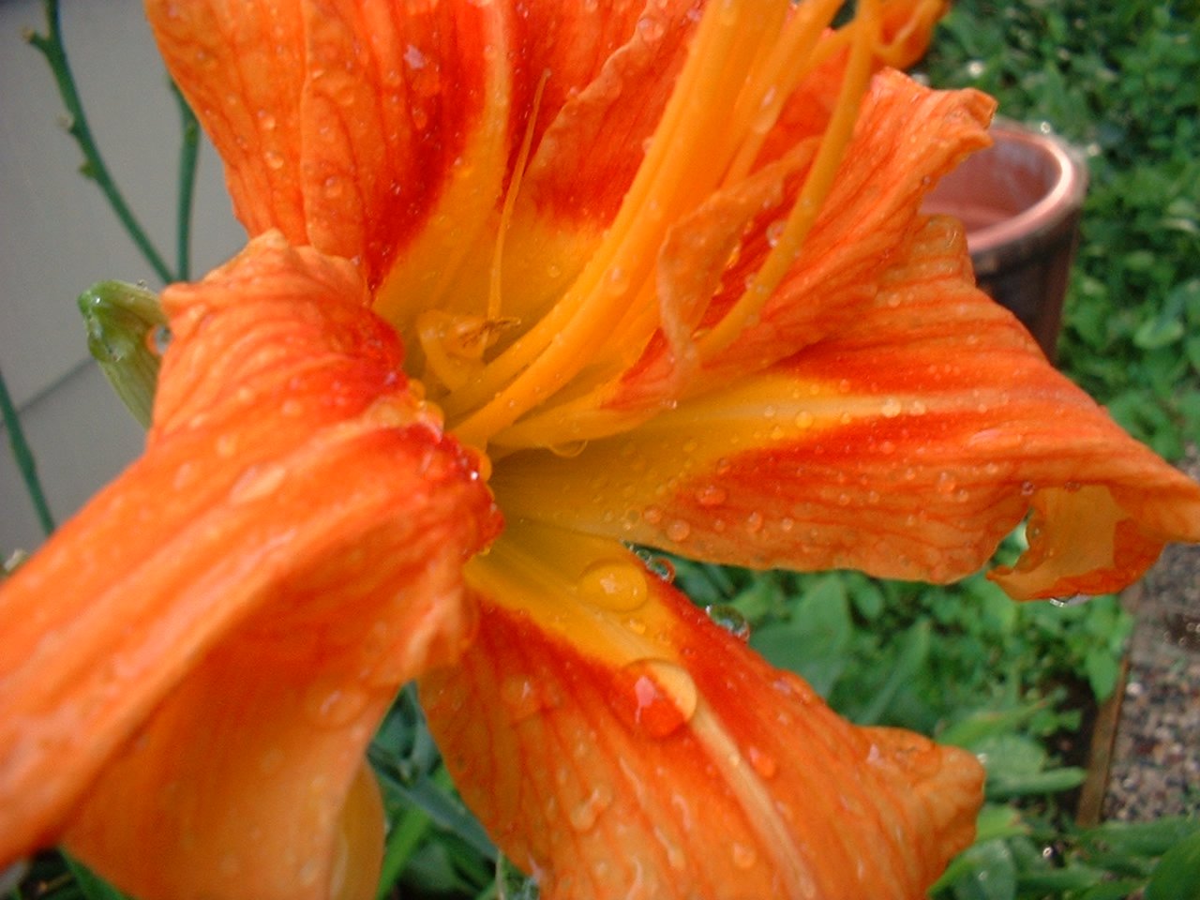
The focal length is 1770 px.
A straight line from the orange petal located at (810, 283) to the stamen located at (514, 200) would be 3.5 cm long.
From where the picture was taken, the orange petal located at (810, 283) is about 19.4 cm away.
